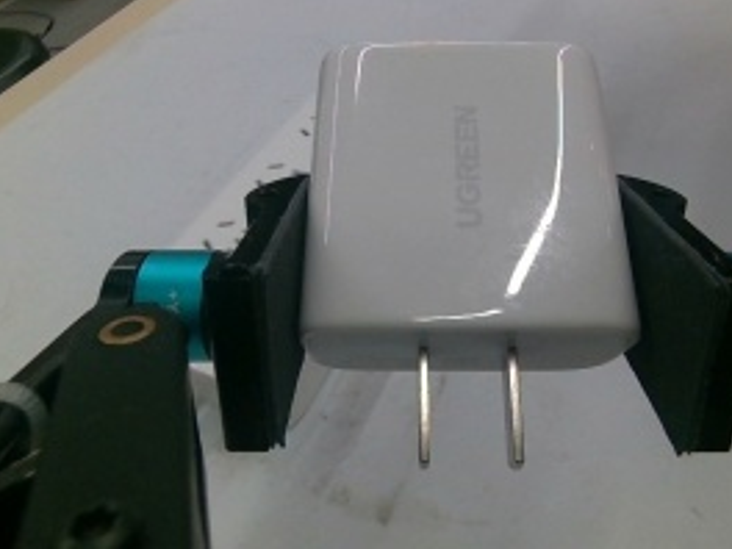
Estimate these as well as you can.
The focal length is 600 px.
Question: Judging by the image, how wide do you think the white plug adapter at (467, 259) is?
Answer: 4.9 cm.

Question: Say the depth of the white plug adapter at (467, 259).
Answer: 8.9 cm.

